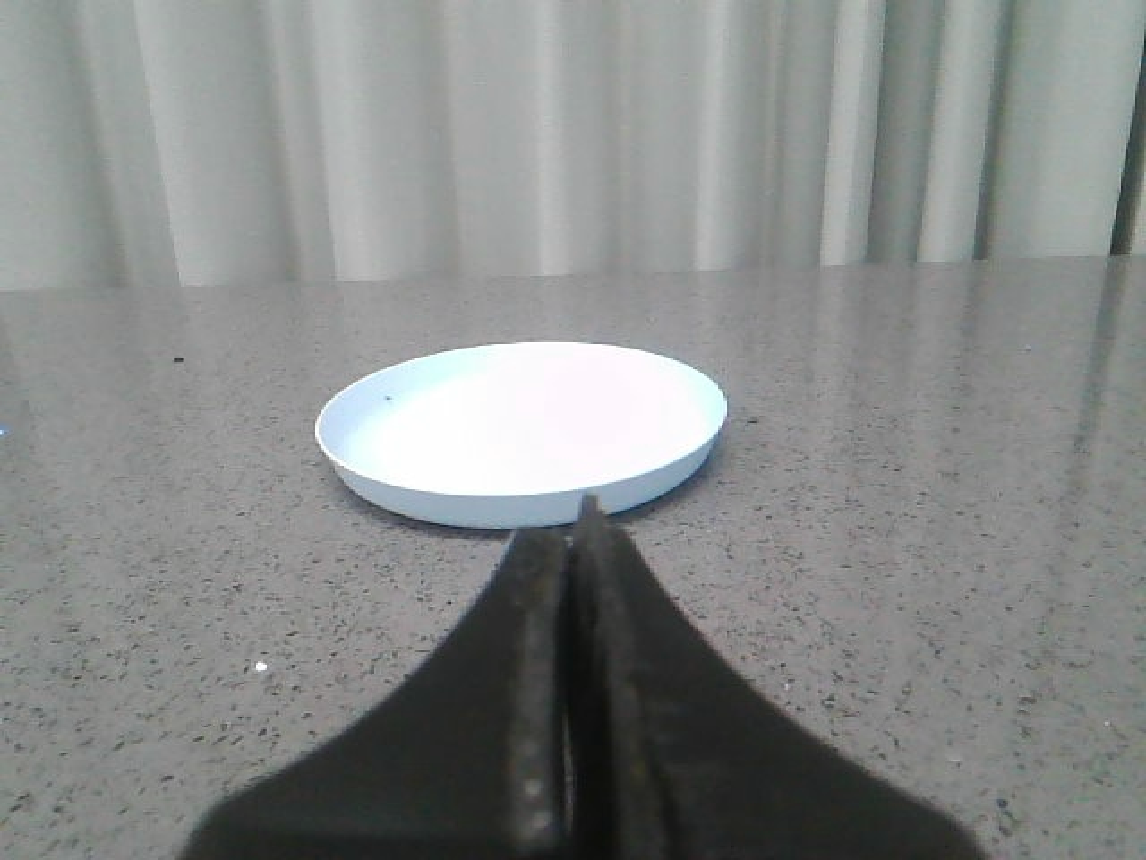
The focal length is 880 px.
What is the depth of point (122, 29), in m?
0.681
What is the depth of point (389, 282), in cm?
74.4
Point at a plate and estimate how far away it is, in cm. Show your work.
Location: (484, 438)
Edge pixels: (324, 448), (722, 421)
Span in the image = sqrt((722 - 324)^2 + (448 - 421)^2) = 399 px
Physical span: about 17.3 cm
Distance from the camera = focal length * physical span / span in the image = 880 * 17.3 / 399 = 38.2 cm
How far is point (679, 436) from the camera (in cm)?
40.2
